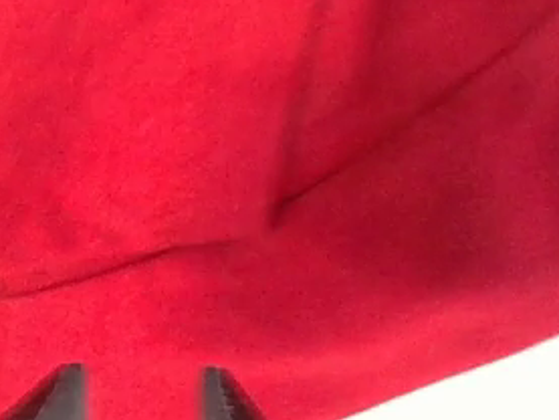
Compute the depth of the spot at <214, 81> in camera coordinates. Roughly is fine.
~175 mm.
Compute the depth of the spot at <267, 253> in camera coordinates. Roughly is fine.
~195 mm.
Compute the depth of the spot at <479, 110> in camera coordinates. Roughly is fine.
~193 mm.
Compute the depth of the spot at <505, 13> in camera coordinates. Roughly is fine.
~185 mm.
Compute the depth of the spot at <253, 287> in camera coordinates. Roughly is fine.
~193 mm.
